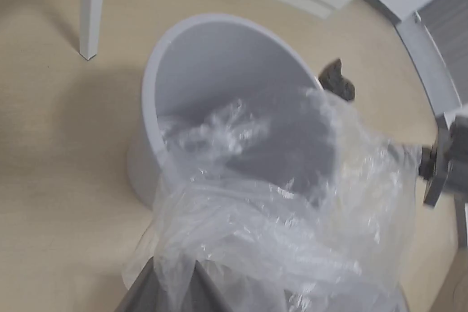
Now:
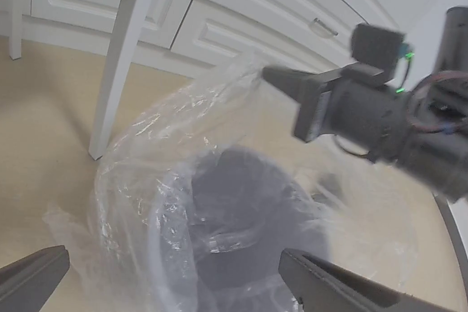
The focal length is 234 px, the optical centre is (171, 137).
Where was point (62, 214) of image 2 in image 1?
[60, 117]
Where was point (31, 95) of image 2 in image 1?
[12, 7]
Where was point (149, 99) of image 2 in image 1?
out of view
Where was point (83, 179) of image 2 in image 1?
[77, 80]
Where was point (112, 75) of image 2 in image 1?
out of view
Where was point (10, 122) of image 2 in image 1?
out of view
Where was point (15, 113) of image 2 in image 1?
out of view
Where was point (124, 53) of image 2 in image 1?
out of view
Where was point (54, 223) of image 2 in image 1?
[53, 127]
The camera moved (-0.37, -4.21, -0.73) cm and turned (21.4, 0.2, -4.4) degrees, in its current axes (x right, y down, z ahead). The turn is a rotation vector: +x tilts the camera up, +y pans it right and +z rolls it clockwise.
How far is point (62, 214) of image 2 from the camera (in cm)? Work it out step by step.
Same point in image 1: (60, 117)
Lens distortion: too large to triangulate
Depth ≈ 37.2 cm
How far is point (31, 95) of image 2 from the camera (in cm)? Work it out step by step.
Same point in image 1: (12, 7)
Lens distortion: too large to triangulate
Depth ≈ 49.2 cm
